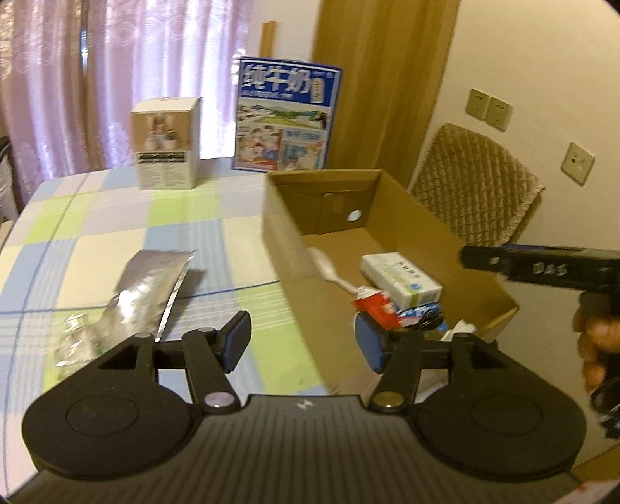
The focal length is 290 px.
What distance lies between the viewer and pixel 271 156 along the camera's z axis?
2.166 feet

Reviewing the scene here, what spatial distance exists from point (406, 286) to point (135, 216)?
0.49m

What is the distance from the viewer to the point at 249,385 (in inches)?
11.69

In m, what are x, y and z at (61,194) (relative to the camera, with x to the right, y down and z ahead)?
(-0.583, -0.127, 0.503)

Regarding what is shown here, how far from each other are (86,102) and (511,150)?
1.75m

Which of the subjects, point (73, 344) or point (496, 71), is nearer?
point (73, 344)

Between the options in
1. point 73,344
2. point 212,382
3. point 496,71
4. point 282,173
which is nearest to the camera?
point 212,382

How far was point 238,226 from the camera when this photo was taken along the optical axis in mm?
514

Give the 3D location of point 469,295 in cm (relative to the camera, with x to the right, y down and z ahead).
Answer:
(22.1, 6.5, 34.1)

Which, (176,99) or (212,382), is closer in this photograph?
(212,382)

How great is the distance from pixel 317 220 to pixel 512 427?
47.3 cm

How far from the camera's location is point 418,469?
0.04m

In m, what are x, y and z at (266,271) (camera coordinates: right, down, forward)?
(-0.059, 0.038, 0.441)

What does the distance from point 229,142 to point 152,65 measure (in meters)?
0.61

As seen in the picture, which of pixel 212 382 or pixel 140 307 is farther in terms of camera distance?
pixel 140 307

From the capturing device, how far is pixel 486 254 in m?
0.18

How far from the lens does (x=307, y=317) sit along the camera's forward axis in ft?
1.07

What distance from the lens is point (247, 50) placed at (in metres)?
1.16

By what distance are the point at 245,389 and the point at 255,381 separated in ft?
0.06

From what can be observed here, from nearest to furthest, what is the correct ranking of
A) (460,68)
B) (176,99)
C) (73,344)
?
(73,344) < (176,99) < (460,68)

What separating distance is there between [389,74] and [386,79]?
0.066 feet

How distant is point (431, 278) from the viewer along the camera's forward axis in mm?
404

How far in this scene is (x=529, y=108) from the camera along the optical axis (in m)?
0.55
